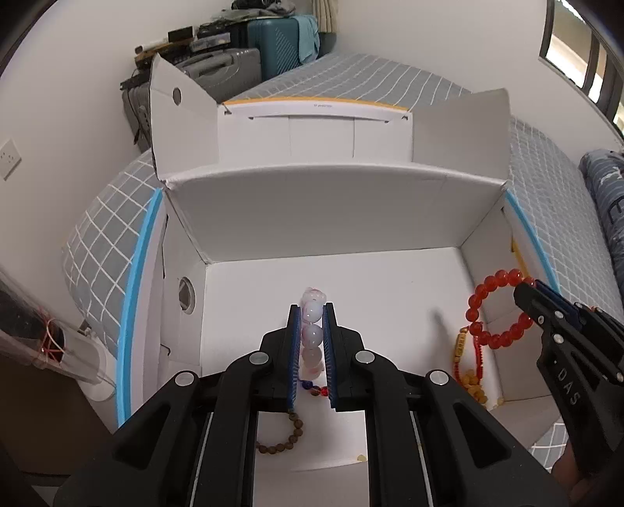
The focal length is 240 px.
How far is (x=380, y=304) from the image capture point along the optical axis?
24.0 cm

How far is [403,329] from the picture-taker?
0.23m

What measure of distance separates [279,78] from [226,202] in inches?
28.70

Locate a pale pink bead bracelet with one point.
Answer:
(312,333)

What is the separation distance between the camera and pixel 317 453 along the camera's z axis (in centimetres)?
16.0

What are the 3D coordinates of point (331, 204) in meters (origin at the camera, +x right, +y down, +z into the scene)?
(0.018, -0.044, 0.200)

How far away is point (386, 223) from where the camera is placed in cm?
22.9

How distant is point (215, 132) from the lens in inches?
12.47

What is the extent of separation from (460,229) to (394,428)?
269 millimetres

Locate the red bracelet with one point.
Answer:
[495,312]

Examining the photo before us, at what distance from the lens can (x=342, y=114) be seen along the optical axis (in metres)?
0.35

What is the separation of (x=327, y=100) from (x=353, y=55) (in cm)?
82.3

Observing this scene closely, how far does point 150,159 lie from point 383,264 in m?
0.44

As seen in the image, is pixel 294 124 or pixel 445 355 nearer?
pixel 445 355

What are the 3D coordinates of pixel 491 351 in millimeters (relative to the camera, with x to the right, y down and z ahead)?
(215, 113, 208)

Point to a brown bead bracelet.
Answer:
(284,440)

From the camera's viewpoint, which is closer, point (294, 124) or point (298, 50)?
point (294, 124)

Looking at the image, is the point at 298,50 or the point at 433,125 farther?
the point at 298,50

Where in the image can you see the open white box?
(312, 218)

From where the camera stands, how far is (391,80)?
694 mm

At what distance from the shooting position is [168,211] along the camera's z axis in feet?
0.53
